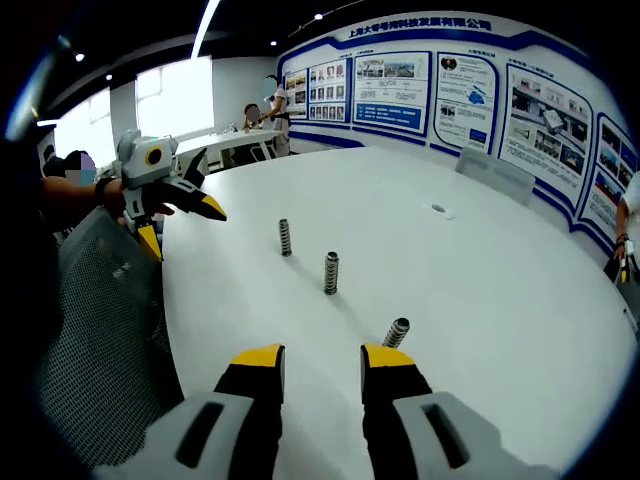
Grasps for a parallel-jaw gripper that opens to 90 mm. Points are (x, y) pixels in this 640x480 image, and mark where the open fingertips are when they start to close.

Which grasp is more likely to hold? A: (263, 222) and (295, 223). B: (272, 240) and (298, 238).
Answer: B

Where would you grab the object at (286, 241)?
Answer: [[277, 250], [291, 229]]

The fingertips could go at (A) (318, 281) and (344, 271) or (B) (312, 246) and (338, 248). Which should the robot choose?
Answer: A

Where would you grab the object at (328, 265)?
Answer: [[315, 274], [345, 276]]

